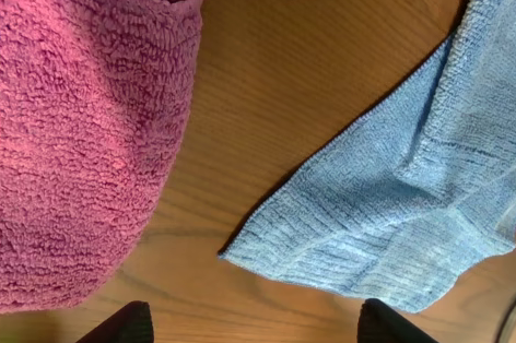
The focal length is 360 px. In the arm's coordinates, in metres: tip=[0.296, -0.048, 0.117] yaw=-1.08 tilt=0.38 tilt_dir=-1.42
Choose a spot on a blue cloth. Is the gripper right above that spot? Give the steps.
Blue cloth: at (400, 207)
Where the gripper would land: (164, 132)
Offset right in the image ≈ 0.182 m
Offset up in the image ≈ -0.090 m
Image right, in the arm's axes = (cos(yaw), sin(yaw)) = (cos(-1.08), sin(-1.08)) = (0.471, -0.882)
Image up, in the arm's axes = (-sin(yaw), cos(yaw)) = (0.882, 0.471)
Move = offset right × image right + offset up × image up = 0.182 × (0.471, -0.882) + (-0.090) × (0.882, 0.471) = (0.006, -0.203) m
Target = tip + move = (0.296, -0.048) + (0.006, -0.203) = (0.302, -0.251) m
Distance to move = √(0.006² + (-0.203)²) = 0.203 m
Lined up (within 0.02 m)? 0.203 ≥ 0.02, so no
